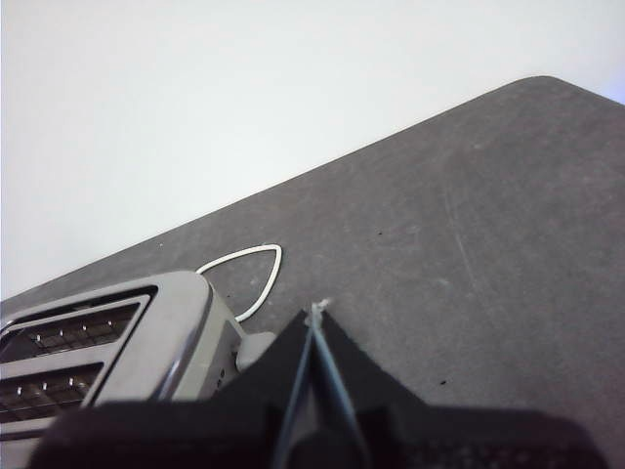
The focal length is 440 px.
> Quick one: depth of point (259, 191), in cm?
83.8 centimeters.
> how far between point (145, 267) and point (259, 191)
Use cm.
roughly 24.3 centimeters
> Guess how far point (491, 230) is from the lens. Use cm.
Looks like 50.2 centimeters.
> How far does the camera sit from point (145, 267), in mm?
Estimated at 768 millimeters.
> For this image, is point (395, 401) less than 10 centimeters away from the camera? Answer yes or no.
yes
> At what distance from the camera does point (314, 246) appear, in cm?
Estimated at 61.7 centimeters.
